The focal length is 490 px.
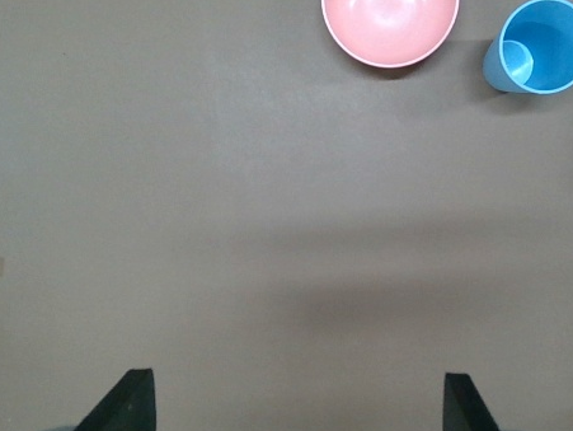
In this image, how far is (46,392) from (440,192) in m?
0.53

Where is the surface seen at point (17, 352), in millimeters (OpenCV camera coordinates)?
(-322, 165, 626)

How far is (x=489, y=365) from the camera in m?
0.56

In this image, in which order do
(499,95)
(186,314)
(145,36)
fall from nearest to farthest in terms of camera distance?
(499,95) → (145,36) → (186,314)

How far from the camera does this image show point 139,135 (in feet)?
1.88

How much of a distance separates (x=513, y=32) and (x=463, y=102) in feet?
0.28

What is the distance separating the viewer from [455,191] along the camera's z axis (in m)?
0.54

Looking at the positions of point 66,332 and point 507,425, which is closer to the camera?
point 507,425

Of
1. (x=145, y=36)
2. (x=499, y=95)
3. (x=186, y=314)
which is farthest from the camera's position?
(x=186, y=314)

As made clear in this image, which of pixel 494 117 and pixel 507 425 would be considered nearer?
pixel 494 117

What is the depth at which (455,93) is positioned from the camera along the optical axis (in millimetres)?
523

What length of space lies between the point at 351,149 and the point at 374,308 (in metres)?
0.18

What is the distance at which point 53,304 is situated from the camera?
0.61 meters

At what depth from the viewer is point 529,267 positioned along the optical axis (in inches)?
21.14

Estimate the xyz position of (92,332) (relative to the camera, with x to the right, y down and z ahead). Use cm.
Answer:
(-22.9, 13.9, 61.1)

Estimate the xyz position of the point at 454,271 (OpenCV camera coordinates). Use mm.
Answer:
(192, 64, 548)

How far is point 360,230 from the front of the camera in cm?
55.6

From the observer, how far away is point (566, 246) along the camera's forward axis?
1.735 ft

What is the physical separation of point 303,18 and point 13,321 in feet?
1.61

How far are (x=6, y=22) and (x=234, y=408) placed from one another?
514 millimetres

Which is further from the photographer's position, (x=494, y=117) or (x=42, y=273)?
(x=42, y=273)

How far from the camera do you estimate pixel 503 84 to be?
47.0 centimetres

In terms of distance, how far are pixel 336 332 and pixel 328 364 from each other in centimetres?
4.0
